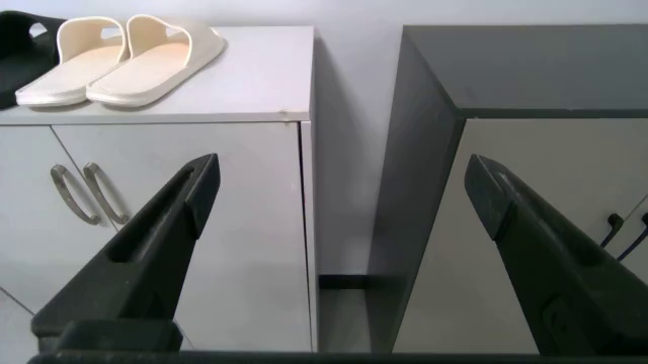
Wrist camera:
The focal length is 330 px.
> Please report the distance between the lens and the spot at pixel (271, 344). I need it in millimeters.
Roughly 604 mm
